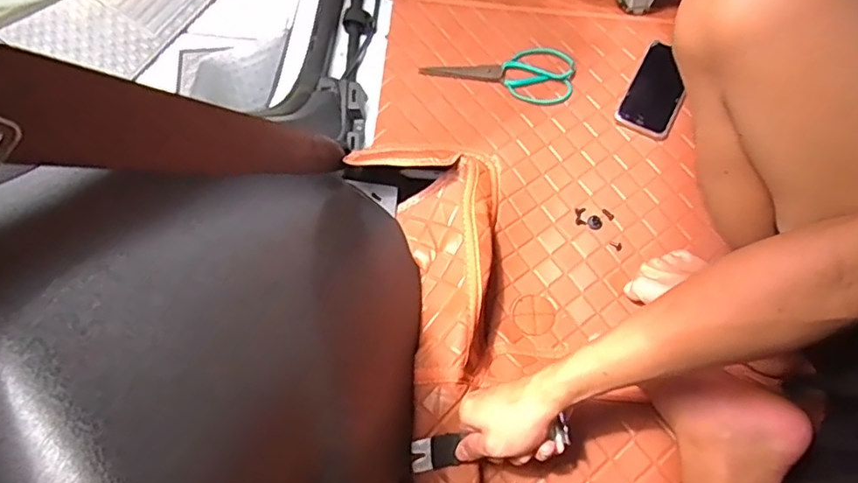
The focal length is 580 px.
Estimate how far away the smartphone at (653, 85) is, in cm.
83.4
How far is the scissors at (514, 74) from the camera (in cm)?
84.9
